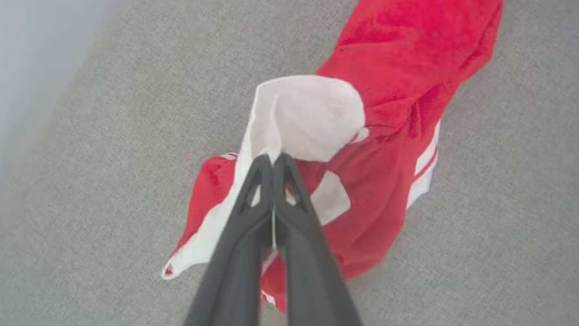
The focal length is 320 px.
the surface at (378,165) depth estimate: 183 millimeters
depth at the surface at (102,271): 289 millimeters
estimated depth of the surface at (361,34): 221 millimeters
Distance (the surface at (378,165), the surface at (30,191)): 359 millimeters
